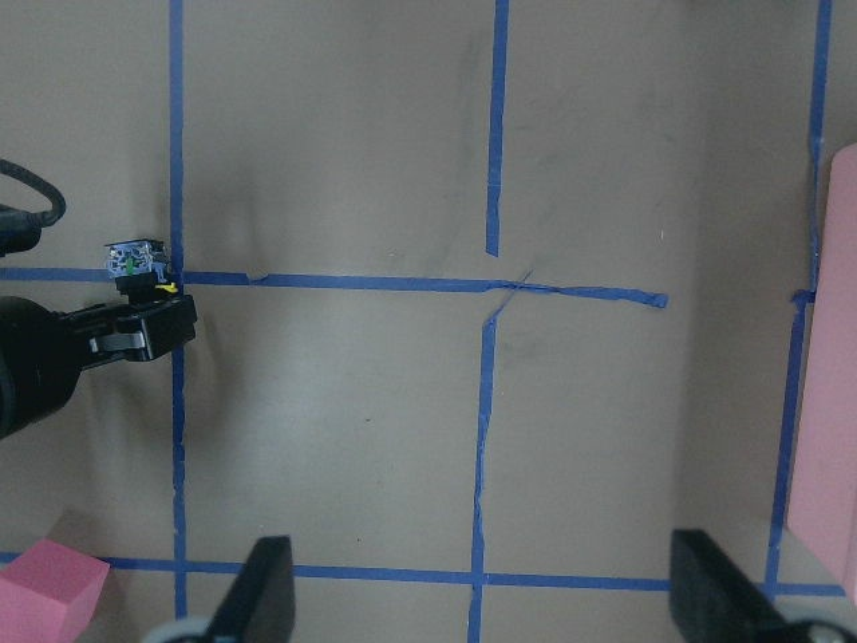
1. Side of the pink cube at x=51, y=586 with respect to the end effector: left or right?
left
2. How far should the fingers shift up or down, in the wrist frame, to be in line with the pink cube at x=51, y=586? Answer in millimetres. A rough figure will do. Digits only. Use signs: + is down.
171
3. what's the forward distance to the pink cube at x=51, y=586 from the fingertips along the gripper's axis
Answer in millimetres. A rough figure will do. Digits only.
286
